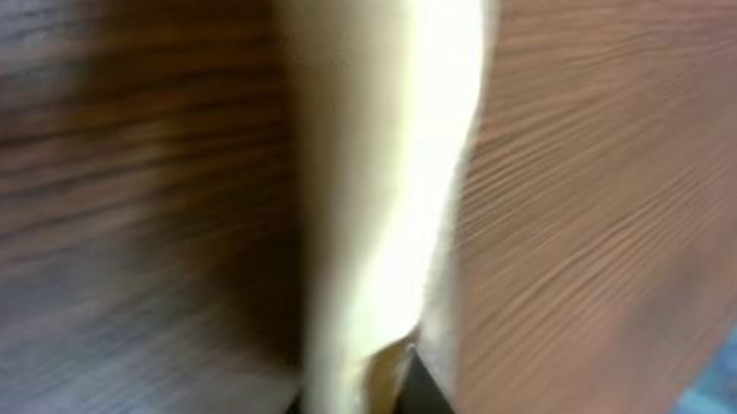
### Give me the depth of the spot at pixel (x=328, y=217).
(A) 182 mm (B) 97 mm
A

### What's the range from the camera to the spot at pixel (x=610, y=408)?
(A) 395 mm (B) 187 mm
A

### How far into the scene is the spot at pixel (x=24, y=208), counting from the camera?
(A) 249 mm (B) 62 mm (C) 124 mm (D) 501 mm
C

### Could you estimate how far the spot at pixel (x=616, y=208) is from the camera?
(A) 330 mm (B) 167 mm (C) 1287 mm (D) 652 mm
A

